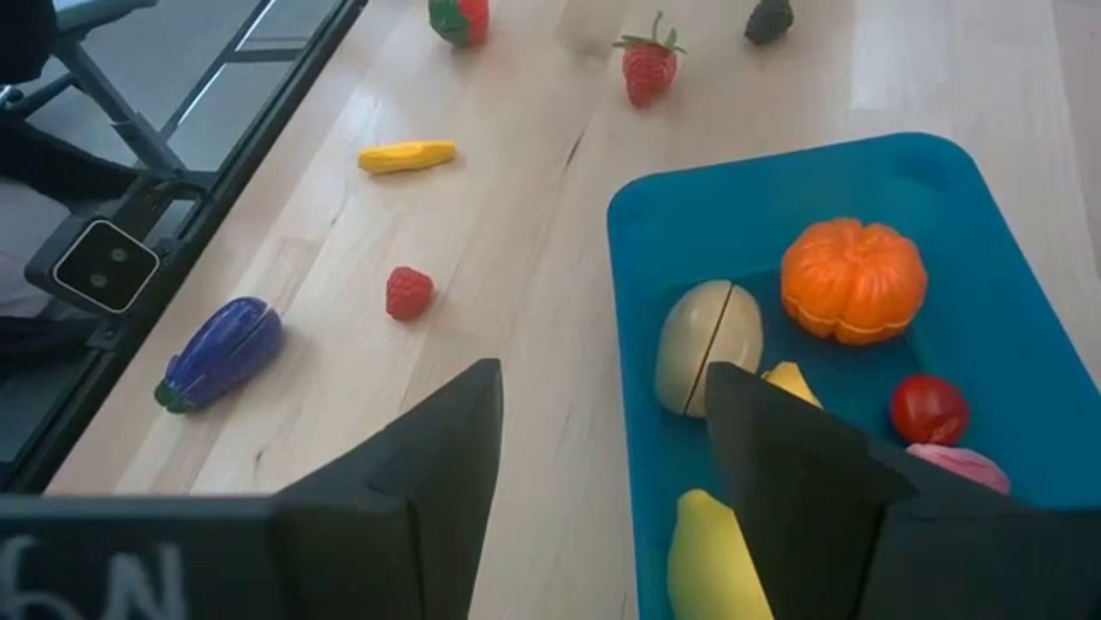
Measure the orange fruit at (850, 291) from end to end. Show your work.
True size ~ 4.8 cm
Opposite edges: (841, 344), (863, 225)
Apparent size = sqrt((863 - 841)**2 + (344 - 225)**2) = 121 px
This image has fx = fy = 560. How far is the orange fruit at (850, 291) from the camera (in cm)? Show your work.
Distance = focal length * true size / apparent size = 560 * 4.8 / 121 = 22.2 cm
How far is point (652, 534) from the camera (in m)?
0.215
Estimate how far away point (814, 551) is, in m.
0.071
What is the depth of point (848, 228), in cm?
22.2
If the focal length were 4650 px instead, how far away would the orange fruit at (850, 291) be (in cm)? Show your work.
Distance = focal length * true size / apparent size = 4650 * 4.8 / 121 = 184.5 cm
